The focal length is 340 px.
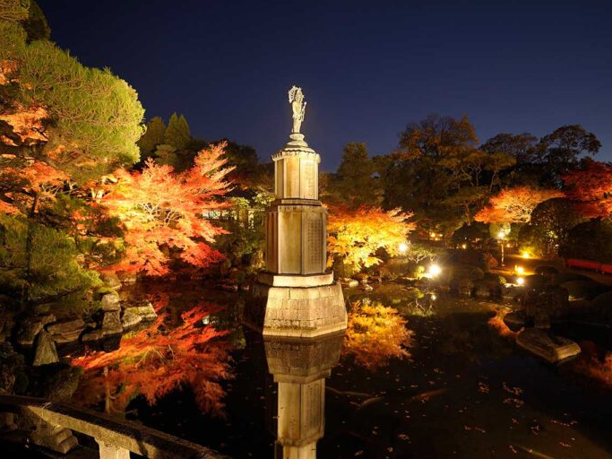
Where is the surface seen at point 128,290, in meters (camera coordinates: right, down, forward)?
(-8.85, 3.05, 16.82)

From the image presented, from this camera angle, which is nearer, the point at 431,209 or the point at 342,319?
the point at 342,319

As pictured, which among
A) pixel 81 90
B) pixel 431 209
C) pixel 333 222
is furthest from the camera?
pixel 431 209

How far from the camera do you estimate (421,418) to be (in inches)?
268

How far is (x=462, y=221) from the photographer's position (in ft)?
94.3

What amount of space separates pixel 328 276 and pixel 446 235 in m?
20.6

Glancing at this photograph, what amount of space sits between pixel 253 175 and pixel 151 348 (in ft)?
62.5

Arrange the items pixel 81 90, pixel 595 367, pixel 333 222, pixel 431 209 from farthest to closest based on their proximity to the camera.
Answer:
pixel 431 209 → pixel 333 222 → pixel 595 367 → pixel 81 90

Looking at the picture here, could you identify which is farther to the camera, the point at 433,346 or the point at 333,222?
the point at 333,222

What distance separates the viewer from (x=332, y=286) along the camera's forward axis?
1228cm

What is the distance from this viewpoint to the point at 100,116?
814 cm

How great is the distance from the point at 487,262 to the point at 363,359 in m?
17.1

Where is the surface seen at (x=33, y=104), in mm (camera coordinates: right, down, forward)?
(-5786, -2656, 7104)

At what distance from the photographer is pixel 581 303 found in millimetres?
14509

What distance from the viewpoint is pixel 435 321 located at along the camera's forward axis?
13.6 metres

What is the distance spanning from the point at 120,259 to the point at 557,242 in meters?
24.3

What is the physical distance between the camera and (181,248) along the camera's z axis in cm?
2150

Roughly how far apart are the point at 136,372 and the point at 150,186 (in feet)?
26.4

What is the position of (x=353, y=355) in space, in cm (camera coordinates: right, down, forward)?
(136, 361, 987)

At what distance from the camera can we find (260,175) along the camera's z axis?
2670 centimetres

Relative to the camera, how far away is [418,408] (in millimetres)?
7167

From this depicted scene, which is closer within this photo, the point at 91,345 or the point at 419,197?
the point at 91,345

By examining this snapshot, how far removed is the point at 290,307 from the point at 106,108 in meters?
7.81
